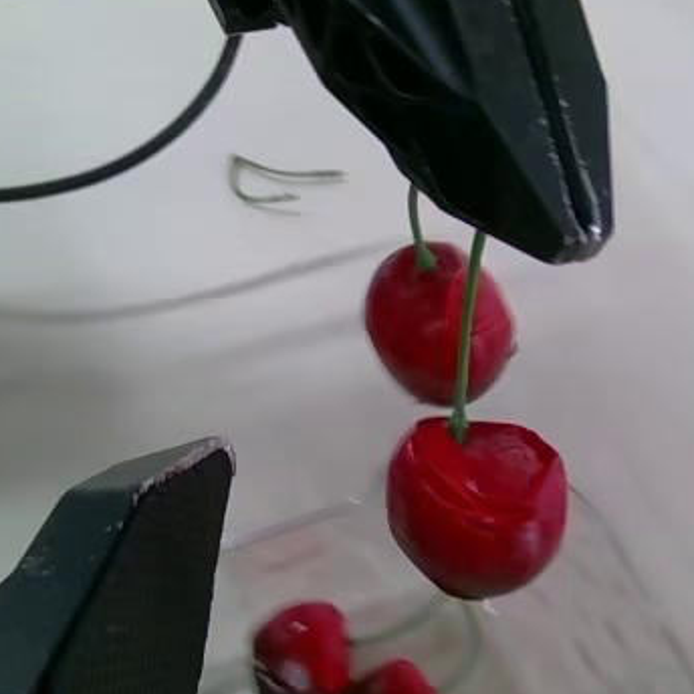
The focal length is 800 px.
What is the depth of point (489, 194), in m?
0.095
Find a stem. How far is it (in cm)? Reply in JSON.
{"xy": [458, 424], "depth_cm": 11.7}
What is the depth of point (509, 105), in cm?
9.0
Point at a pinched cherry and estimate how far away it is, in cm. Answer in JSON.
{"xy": [477, 507], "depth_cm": 10.8}
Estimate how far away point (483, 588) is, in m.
0.112
